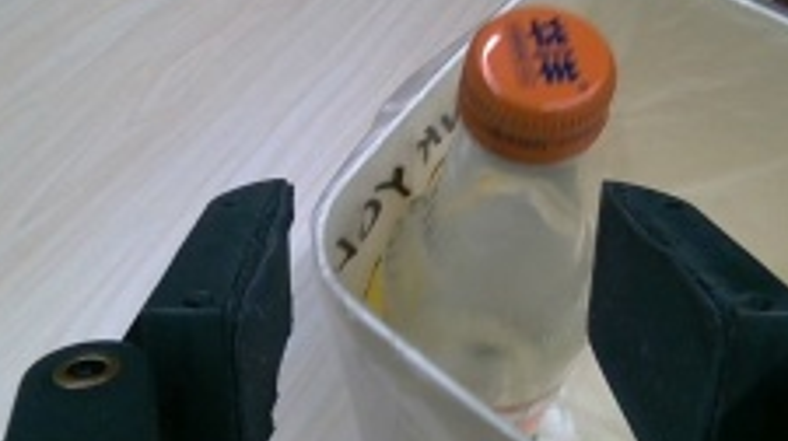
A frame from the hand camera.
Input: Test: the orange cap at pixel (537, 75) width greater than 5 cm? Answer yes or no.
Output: No
